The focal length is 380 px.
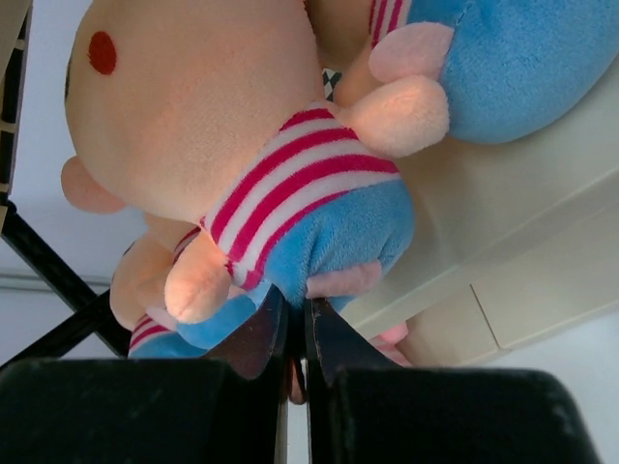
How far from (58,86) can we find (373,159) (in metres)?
0.48

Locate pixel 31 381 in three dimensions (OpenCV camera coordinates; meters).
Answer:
(-0.024, 0.013, 0.033)

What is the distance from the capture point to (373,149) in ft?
0.41

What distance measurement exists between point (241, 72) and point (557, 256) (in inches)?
12.55

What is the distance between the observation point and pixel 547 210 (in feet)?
0.45

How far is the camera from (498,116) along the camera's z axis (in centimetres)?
12.1

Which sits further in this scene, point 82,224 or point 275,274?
point 82,224

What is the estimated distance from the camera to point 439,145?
179mm

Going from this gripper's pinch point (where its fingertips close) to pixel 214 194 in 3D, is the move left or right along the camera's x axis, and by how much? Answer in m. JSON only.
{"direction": "left", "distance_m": 0.029}

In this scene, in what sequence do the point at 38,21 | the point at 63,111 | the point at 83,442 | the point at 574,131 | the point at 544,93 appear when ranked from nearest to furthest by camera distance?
the point at 83,442, the point at 544,93, the point at 574,131, the point at 38,21, the point at 63,111

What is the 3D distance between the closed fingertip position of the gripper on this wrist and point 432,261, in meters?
0.07

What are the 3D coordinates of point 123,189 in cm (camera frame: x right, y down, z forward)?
(-6.5, -1.6, 13.2)

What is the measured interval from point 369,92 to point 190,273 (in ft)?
0.30

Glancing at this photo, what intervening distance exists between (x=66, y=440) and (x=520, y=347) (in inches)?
15.34

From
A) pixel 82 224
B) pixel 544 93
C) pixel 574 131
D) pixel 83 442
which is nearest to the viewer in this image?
pixel 83 442

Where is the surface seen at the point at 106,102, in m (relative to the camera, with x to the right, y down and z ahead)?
(-0.065, -0.042, 0.120)

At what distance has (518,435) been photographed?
0.03 m

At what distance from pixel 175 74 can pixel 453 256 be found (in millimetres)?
129

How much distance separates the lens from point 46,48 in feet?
1.35

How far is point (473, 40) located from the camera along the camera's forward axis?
10.9 centimetres

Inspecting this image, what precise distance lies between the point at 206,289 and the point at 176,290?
11mm

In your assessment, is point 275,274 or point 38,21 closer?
point 275,274

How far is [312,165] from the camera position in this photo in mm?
118

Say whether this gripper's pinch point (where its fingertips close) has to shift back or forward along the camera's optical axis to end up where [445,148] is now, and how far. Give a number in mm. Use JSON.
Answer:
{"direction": "forward", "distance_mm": 27}

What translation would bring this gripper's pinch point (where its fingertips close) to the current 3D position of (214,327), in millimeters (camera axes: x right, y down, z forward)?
(-52, 34, 74)

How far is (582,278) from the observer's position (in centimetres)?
30.4

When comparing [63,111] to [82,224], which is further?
[82,224]
